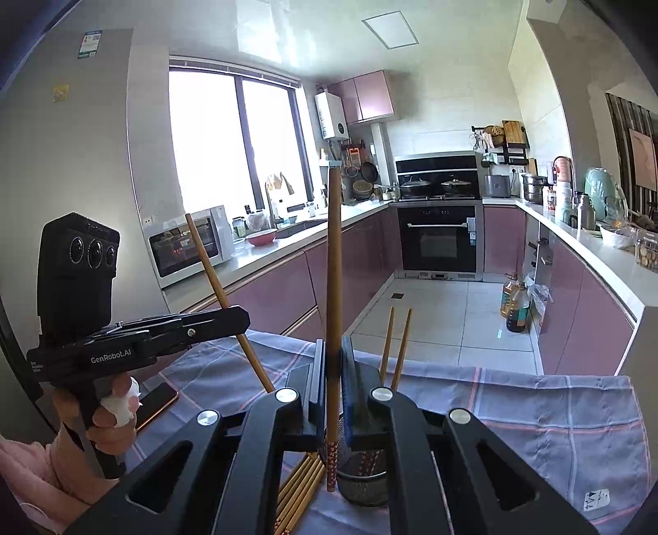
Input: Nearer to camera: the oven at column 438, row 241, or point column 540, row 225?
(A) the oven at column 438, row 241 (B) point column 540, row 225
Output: B
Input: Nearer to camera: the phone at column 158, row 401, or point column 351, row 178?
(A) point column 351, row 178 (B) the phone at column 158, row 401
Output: B
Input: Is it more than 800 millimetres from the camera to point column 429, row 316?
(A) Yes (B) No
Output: A
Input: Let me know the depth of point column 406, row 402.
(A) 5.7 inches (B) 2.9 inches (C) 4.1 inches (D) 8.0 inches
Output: B
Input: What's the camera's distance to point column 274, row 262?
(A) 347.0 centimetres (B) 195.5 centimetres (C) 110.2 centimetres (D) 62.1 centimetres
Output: C
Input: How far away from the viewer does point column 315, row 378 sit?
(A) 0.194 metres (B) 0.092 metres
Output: B
